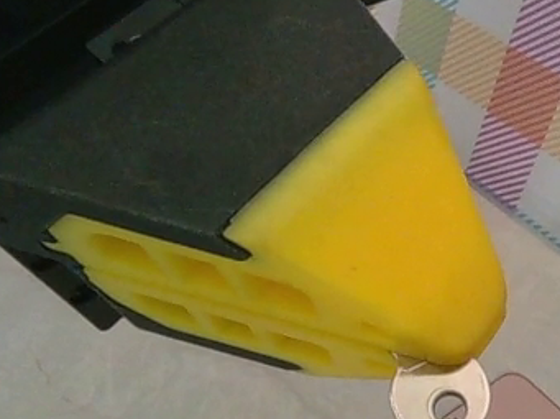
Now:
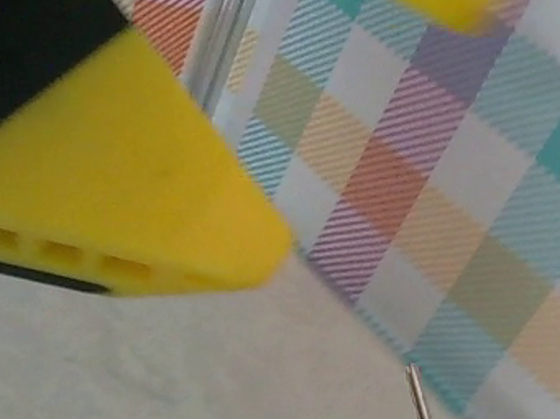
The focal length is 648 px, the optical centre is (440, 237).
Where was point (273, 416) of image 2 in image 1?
hidden
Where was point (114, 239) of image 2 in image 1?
moved
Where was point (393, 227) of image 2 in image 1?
[540, 132]
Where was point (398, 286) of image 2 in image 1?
[553, 187]
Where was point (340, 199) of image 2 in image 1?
[487, 114]
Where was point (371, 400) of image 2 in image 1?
[542, 292]
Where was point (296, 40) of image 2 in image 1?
out of view
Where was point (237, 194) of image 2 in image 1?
moved
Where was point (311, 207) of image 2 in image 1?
[461, 126]
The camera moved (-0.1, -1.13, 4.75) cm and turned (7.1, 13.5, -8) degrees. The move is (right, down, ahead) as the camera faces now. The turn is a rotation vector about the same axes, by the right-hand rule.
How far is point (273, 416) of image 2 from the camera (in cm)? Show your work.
Same point in image 1: hidden, so can't triangulate
Depth ≈ 54.5 cm
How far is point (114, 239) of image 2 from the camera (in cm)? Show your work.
Same point in image 1: it moved, so can't triangulate
Depth ≈ 12.0 cm
